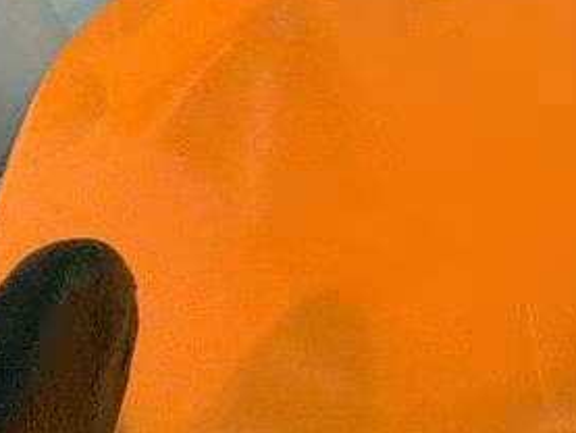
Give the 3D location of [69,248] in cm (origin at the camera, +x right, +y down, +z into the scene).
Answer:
(-2.4, 0.4, 9.3)

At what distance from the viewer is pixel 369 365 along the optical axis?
0.351 ft

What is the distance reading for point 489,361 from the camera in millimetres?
96

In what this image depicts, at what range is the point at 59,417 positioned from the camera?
78 millimetres

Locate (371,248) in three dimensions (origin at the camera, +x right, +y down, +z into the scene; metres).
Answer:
(0.013, 0.005, 0.125)

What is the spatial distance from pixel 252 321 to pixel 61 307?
0.042 metres

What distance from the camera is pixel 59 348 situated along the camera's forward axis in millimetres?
79

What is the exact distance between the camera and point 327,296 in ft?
0.398

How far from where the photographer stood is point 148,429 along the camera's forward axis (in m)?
0.104

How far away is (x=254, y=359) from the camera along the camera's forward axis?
11.3cm

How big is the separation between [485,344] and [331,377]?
0.021m

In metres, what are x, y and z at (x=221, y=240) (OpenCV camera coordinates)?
(-0.011, 0.004, 0.143)

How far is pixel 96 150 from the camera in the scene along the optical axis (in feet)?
0.590

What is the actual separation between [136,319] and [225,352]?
1.9 centimetres

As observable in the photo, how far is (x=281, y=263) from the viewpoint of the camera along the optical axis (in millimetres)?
131
